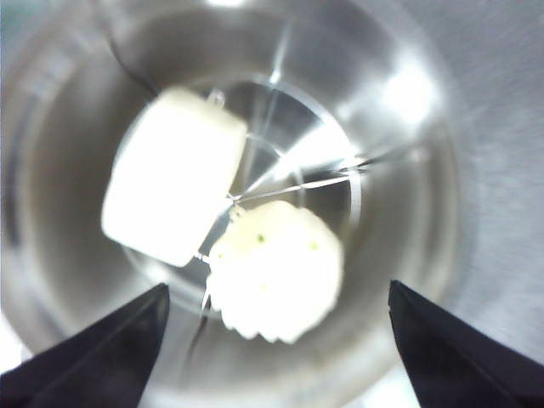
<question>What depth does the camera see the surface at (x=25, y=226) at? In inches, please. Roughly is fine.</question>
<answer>That's 5 in.</answer>
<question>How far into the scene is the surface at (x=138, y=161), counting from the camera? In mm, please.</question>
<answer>The camera is 121 mm from the surface at (x=138, y=161).</answer>
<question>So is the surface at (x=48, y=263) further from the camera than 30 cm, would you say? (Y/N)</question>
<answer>N</answer>
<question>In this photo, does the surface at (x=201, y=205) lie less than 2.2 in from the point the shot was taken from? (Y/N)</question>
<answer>N</answer>
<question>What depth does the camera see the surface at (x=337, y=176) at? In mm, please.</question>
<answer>Estimated at 251 mm.</answer>
